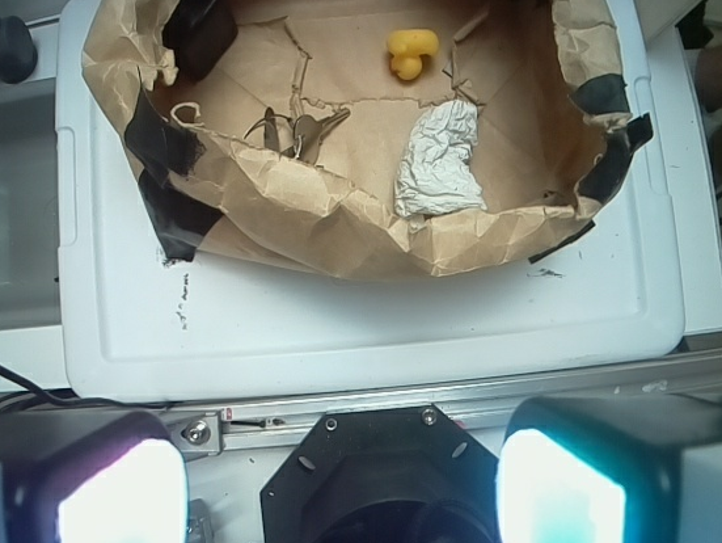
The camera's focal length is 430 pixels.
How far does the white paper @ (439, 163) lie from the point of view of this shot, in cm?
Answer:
25.6 centimetres
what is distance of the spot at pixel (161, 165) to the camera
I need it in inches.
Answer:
7.0 inches
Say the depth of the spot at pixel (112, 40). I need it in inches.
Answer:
7.2 inches
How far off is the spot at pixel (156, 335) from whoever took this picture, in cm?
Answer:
27.2 centimetres
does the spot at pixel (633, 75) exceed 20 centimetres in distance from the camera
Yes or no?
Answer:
yes
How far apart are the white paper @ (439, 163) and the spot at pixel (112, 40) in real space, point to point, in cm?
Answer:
17.9 centimetres
